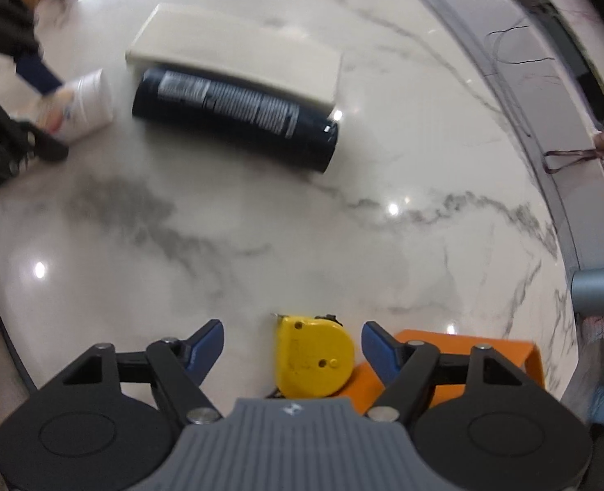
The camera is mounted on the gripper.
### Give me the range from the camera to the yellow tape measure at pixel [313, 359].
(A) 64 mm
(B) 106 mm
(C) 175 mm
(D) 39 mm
(C) 175 mm

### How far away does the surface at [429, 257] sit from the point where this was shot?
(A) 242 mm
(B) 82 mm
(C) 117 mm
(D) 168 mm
(A) 242 mm

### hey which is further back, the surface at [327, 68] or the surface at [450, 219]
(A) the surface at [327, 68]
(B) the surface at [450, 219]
(B) the surface at [450, 219]

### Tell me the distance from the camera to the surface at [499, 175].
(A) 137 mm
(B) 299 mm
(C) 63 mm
(B) 299 mm

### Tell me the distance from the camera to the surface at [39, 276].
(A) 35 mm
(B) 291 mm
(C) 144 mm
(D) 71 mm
(C) 144 mm

